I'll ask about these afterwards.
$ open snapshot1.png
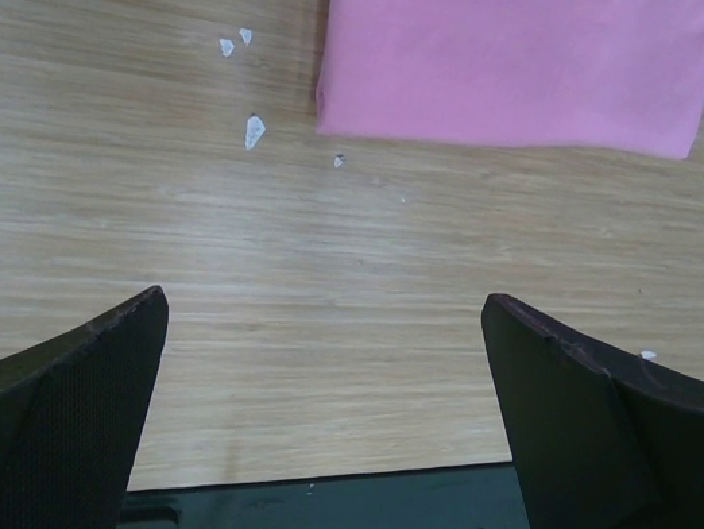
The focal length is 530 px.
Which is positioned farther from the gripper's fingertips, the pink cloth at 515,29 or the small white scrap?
pink cloth
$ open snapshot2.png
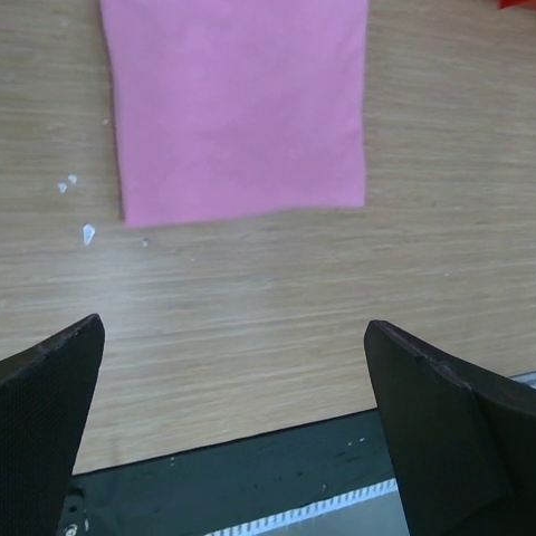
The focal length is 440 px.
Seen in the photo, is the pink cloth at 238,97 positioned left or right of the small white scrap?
right
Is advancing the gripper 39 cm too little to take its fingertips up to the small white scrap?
No
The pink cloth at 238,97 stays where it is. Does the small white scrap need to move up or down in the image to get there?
up
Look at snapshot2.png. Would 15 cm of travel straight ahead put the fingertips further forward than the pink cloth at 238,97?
No
